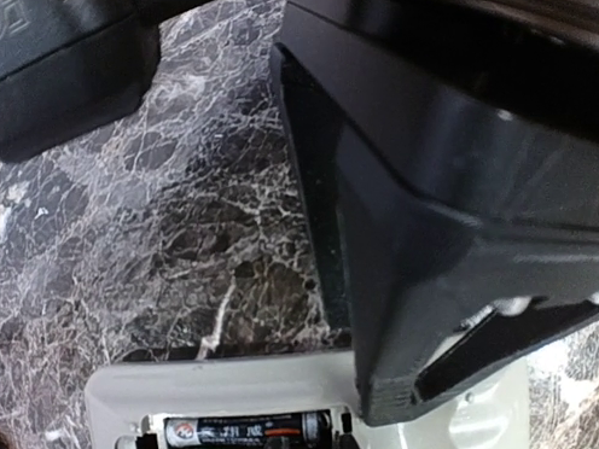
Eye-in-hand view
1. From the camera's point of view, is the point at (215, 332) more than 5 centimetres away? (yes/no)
Yes
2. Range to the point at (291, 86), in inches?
The point at (291, 86) sits 3.1 inches from the camera.
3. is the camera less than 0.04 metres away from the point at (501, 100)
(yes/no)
Yes
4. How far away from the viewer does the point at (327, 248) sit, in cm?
The point at (327, 248) appears at a camera distance of 10.2 centimetres.
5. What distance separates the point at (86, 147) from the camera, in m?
Along the camera's viewing axis, the point at (86, 147) is 0.137 metres out.
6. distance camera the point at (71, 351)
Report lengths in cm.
The estimated depth of the point at (71, 351) from the camera is 12.3 centimetres.
